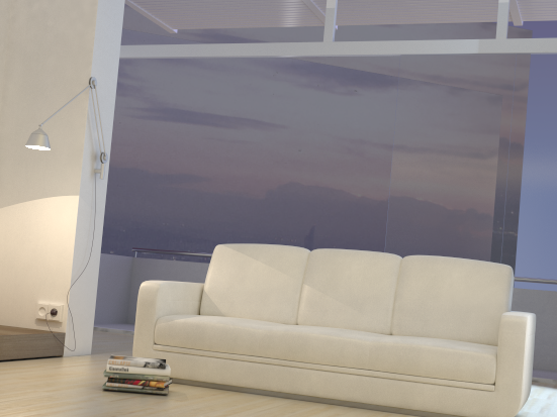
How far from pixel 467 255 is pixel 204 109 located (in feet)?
20.4

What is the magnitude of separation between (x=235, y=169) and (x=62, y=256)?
7.22 m

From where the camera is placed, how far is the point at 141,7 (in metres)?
9.84

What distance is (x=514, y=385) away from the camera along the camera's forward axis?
4403mm

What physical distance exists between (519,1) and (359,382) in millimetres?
5285

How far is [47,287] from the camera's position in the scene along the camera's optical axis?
6006 mm

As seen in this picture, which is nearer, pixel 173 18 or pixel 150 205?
pixel 173 18

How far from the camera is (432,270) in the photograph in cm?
525

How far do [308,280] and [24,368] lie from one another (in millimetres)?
1752

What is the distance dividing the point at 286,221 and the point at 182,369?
331 inches

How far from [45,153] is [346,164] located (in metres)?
8.06

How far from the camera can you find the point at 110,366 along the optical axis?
443 centimetres

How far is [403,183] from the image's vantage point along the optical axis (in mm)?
7929

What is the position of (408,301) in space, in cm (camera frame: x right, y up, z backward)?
(75, -54, -520)

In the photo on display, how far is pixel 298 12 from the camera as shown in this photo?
9.58m

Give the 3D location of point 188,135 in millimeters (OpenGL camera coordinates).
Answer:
(-1294, 1043, -12885)

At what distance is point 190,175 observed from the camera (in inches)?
506

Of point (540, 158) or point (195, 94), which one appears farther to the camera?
point (195, 94)

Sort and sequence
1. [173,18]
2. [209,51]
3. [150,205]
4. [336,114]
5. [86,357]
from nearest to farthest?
[86,357]
[209,51]
[173,18]
[150,205]
[336,114]

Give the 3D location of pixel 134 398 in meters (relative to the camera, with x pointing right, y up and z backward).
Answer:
(-0.69, -0.92, -4.27)

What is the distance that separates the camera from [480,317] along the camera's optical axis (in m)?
5.04

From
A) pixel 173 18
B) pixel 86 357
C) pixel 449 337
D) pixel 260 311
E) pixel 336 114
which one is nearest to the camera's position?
pixel 449 337

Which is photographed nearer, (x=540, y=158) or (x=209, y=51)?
(x=540, y=158)
